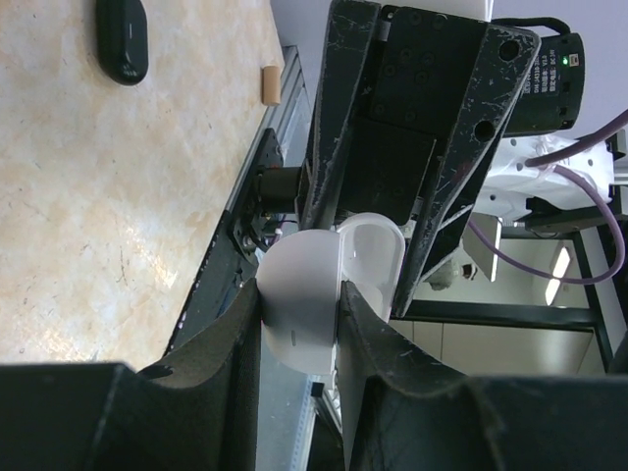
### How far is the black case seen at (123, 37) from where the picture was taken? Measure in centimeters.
roughly 28.7 centimeters

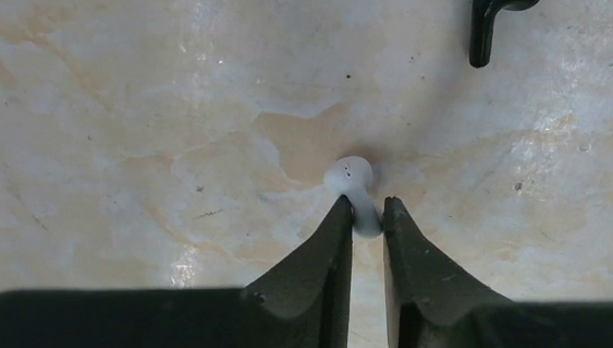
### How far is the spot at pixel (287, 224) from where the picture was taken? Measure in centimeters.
roughly 17.4 centimeters

